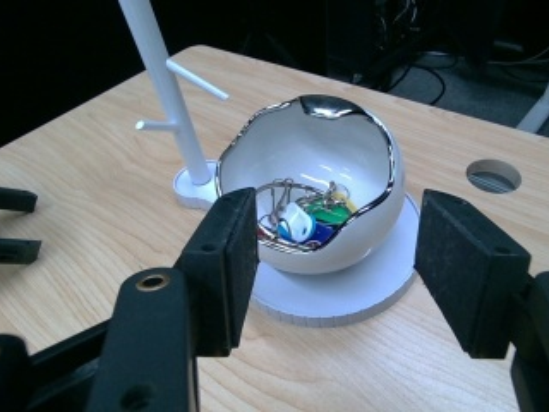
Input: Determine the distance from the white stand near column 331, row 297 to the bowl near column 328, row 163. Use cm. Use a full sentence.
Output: The estimated distance from the bowl near column 328, row 163 to the white stand near column 331, row 297 is 11.5 centimetres.
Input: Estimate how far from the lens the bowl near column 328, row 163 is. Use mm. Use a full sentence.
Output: In camera coordinates, the bowl near column 328, row 163 has a depth of 320 millimetres.
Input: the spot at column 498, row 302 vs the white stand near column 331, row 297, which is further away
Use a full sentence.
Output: Between the spot at column 498, row 302 and the white stand near column 331, row 297, the more distant from the lens is the white stand near column 331, row 297.
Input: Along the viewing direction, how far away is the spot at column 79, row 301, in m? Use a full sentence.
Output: The spot at column 79, row 301 sits 0.330 metres from the camera.
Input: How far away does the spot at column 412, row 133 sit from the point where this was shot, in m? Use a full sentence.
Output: From the viewpoint of this photo, the spot at column 412, row 133 is 0.405 metres away.
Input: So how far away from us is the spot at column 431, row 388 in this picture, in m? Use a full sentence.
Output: The distance from the camera to the spot at column 431, row 388 is 0.227 metres.
